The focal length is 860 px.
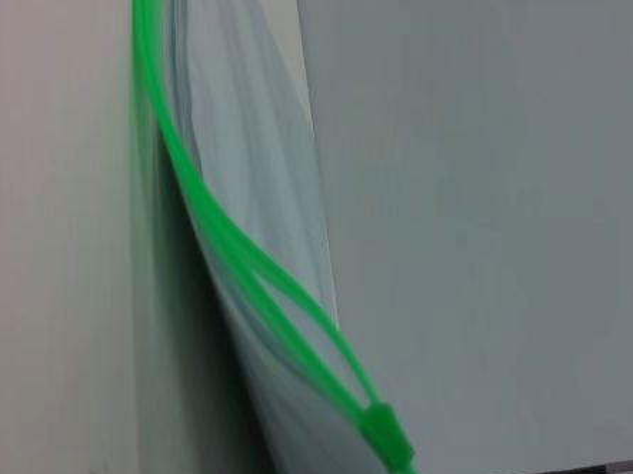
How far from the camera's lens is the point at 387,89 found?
496mm

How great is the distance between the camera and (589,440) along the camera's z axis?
0.42m

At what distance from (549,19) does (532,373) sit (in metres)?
0.20

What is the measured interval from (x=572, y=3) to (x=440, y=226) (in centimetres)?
14.7

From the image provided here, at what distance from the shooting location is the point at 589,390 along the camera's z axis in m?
0.42

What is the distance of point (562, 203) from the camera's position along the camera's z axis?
450 millimetres

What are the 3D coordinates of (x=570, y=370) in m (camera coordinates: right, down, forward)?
(0.124, 0.065, 0.427)

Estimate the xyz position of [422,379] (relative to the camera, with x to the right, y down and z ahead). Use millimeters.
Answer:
(54, 72, 445)

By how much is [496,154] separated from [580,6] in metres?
0.10

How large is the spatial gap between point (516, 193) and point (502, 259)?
0.04 metres

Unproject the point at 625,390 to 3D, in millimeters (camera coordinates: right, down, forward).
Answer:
(147, 73, 418)

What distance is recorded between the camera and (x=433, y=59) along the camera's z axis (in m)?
0.49

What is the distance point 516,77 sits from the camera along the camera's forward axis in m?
0.48

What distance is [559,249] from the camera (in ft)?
1.46

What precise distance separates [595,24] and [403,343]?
0.672 ft

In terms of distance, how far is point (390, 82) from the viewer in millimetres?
497

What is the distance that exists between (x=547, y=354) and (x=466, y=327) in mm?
42

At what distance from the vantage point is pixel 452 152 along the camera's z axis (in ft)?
1.56
